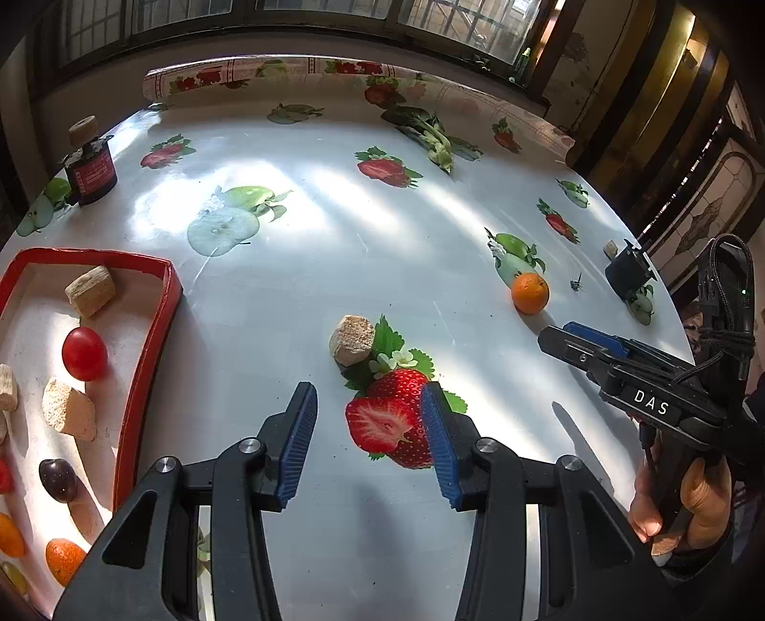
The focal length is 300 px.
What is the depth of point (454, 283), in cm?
22.8
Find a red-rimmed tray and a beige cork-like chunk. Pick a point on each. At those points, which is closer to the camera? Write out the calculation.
Red-rimmed tray: pixel (147, 353), depth ≈ 11.9 cm
Beige cork-like chunk: pixel (352, 339), depth ≈ 16.1 cm
Depths: 11.9 < 16.1
Answer: red-rimmed tray
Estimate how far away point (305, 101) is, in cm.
38.9
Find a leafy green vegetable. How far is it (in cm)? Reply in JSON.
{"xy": [425, 131], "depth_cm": 36.5}
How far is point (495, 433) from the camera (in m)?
0.166
